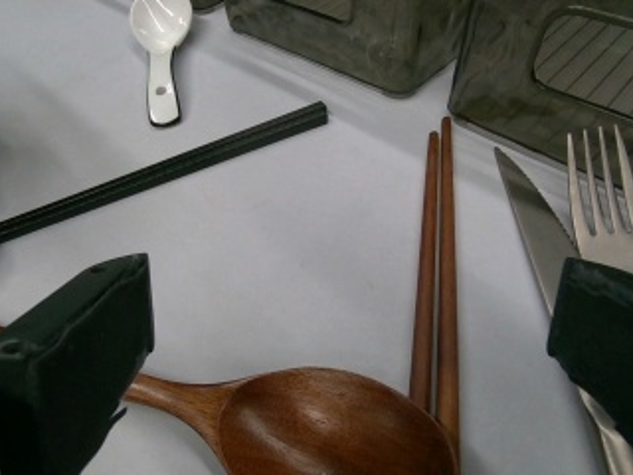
1. is the knife seen at (529,212) closer than 23 cm to the camera
Yes.
2. Which of these two is further from the camera: the white ceramic spoon seen at (161,38), the brown chopsticks seen at (438,258)?
The white ceramic spoon.
3. Now determine: the point at (349,319) or the point at (238,446), which is farther from the camera?
The point at (349,319).
4. Can you tell if the point at (562,133) is more than 30 cm away from the camera?
No.
5. Give the 3D distance separating the white ceramic spoon seen at (161,38) and the knife seen at (529,212).
24.2 cm.
